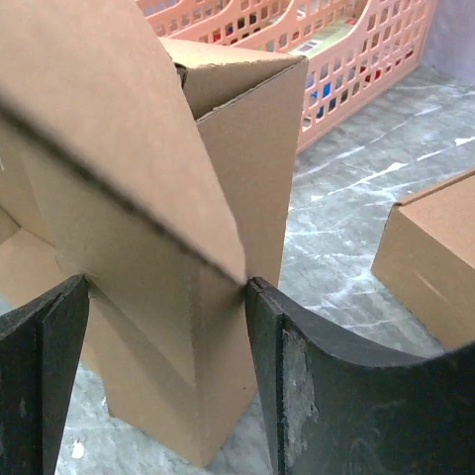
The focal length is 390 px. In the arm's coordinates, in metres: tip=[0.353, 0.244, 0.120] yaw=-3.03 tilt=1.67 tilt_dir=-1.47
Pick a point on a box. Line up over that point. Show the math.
Box: pixel (432, 261)
Where the gripper would land: (204, 398)
Error right in the picture ~ 0.136 m
Error up in the picture ~ 0.049 m
Picture right, in the arm's axes = (cos(yaw), sin(yaw)) = (cos(-3.03), sin(-3.03)) = (-0.994, -0.111)
Picture up, in the arm's axes = (-sin(yaw), cos(yaw)) = (0.111, -0.994)
Move = error right * picture right + error up * picture up = 0.136 * (-0.994, -0.111) + 0.049 * (0.111, -0.994) = (-0.130, -0.064) m
Goal = tip + move = (0.353, 0.244) + (-0.130, -0.064) = (0.223, 0.180) m
Distance to move = sqrt((-0.130)**2 + (-0.064)**2) = 0.145 m
Lined up before moving (within 0.02 m)? 0.145 >= 0.02, so no
